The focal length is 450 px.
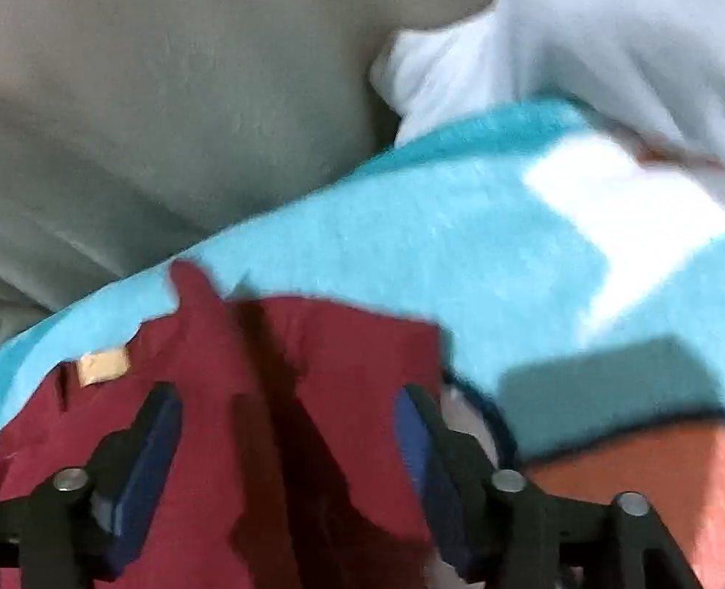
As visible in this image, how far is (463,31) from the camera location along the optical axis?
0.220m

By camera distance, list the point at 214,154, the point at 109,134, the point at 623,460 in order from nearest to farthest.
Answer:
the point at 623,460 < the point at 109,134 < the point at 214,154

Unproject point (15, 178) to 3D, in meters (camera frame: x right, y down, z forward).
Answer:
(-0.222, -0.075, 0.222)

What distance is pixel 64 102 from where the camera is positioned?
18.4cm

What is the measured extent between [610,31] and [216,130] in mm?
209

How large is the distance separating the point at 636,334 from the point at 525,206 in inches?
2.87

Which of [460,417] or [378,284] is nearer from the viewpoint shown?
[460,417]

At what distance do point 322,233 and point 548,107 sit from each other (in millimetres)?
131

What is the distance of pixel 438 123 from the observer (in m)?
0.234

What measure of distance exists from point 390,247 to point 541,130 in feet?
0.305

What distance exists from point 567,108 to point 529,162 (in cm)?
3.2

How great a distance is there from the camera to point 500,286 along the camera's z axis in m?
0.183

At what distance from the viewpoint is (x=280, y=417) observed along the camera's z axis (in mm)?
179

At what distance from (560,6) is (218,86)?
168 mm

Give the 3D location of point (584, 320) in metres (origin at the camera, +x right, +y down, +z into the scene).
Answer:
(0.088, 0.011, 0.164)

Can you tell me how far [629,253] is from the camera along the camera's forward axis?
16.2 centimetres

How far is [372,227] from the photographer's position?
219mm

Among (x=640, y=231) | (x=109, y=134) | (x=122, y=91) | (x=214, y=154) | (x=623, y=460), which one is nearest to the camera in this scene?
(x=623, y=460)

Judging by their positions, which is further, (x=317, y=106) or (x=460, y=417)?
(x=317, y=106)

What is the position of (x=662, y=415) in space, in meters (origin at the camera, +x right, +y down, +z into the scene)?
(0.115, 0.046, 0.138)

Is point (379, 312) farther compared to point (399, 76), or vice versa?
point (399, 76)

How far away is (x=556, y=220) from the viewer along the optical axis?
17.9 centimetres

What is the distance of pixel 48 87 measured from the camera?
0.171 meters
